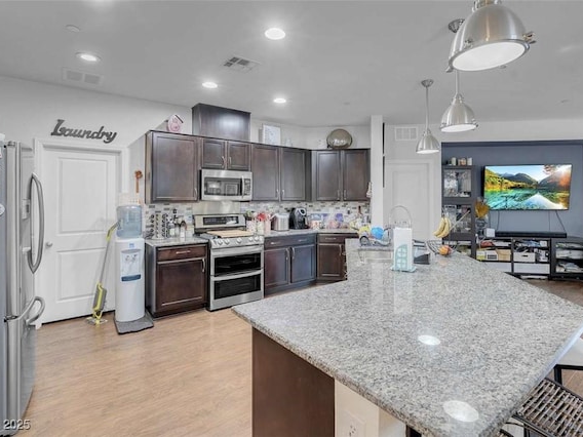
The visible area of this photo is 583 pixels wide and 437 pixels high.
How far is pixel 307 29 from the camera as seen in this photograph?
8.22 ft

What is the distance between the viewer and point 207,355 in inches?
116

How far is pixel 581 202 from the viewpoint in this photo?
5.67 meters

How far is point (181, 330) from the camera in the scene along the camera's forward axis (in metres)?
3.49

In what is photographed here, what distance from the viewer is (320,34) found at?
2570 millimetres

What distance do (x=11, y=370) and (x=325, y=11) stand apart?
3.04m

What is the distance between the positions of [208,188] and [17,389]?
110 inches

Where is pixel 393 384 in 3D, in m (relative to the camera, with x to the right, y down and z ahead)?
(0.27, 0.44, 0.85)

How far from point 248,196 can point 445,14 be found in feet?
10.5

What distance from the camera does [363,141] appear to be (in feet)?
18.2

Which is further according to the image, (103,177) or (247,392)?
(103,177)

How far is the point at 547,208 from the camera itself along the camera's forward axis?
5.69 m

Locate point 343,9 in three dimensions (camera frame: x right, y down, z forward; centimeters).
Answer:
(36, -145, 225)

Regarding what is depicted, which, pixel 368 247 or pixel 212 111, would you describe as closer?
pixel 368 247

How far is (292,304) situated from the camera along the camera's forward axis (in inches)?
60.7

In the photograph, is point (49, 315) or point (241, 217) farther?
point (241, 217)

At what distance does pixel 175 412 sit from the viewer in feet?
7.07

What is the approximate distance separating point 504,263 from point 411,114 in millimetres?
3175

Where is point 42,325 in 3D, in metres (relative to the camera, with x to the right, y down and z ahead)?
(-2.74, 1.18, 3.67)

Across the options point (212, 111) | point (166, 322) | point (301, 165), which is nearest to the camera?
point (166, 322)

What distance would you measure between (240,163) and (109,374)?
296 centimetres

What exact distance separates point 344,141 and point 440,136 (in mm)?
1681

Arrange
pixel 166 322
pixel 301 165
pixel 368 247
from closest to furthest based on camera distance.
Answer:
pixel 368 247, pixel 166 322, pixel 301 165
